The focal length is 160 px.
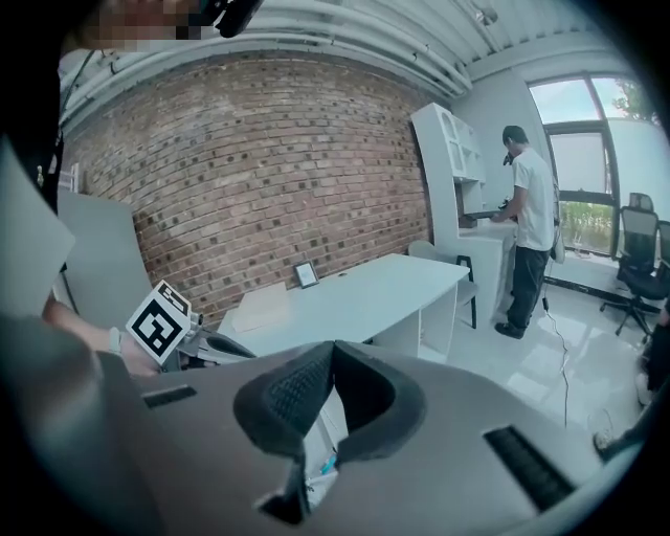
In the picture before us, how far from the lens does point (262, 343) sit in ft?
1.62

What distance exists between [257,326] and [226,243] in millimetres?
489

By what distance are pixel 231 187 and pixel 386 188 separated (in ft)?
3.42

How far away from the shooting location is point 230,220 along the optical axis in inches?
29.82

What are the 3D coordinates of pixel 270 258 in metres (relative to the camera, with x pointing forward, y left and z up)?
(0.877, 0.363, 0.021)

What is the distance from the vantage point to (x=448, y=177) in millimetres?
1001

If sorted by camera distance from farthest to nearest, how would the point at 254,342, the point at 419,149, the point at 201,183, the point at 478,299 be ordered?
the point at 419,149
the point at 478,299
the point at 201,183
the point at 254,342

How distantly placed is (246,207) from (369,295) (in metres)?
0.78

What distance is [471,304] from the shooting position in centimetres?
102.0

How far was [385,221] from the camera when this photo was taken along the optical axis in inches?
45.38

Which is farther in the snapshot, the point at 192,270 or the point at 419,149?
the point at 419,149

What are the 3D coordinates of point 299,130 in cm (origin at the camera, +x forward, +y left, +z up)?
(80.3, 20.8, 81.4)

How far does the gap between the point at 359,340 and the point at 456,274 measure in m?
0.57

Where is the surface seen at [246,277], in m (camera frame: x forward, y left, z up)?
(0.839, 0.499, -0.094)

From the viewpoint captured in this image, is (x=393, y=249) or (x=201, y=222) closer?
(x=201, y=222)

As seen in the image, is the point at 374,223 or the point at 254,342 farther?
the point at 374,223

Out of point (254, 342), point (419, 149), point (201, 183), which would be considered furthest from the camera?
point (419, 149)

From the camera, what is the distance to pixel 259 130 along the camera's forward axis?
2.339 feet

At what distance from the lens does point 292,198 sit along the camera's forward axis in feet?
2.85

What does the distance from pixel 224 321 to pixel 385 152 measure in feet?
5.11

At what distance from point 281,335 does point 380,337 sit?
73.4cm

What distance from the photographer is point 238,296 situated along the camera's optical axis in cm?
83.2

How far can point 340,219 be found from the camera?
1.01 metres
